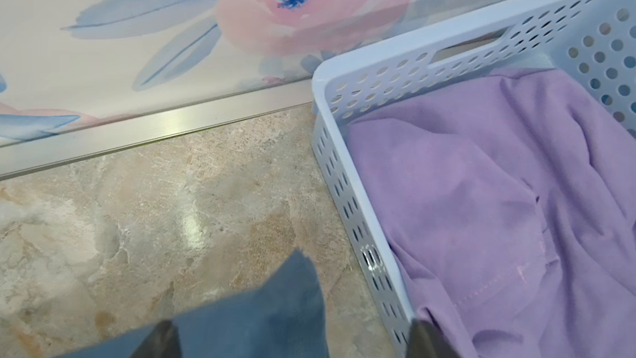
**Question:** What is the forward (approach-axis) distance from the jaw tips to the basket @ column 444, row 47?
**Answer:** 18.6 cm

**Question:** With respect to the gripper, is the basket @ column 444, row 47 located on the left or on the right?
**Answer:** right

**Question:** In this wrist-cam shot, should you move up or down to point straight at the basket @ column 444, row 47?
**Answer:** up

